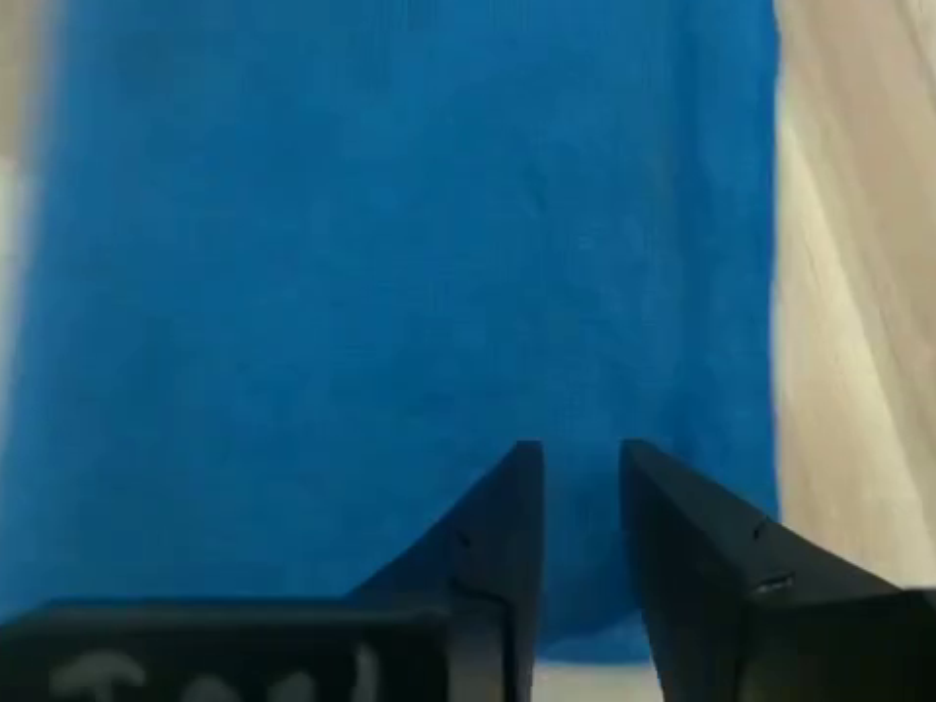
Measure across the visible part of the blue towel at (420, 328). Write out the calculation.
True size ≈ 14.3 cm
Edges: (17, 327), (768, 330)
Size in the image = √((768 − 17)² + (330 − 327)²) = 751 px
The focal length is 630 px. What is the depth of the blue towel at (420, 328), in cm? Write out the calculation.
Distance from the camera = focal length × true size ÷ size in the image = 630 × 14.3 ÷ 751 = 12.0 cm
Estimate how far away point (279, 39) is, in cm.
12.5
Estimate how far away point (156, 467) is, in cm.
11.5
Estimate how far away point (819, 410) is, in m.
0.125
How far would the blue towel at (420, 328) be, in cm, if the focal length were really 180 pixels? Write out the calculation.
Distance from the camera = focal length × true size ÷ size in the image = 180 × 14.3 ÷ 751 = 3.4 cm
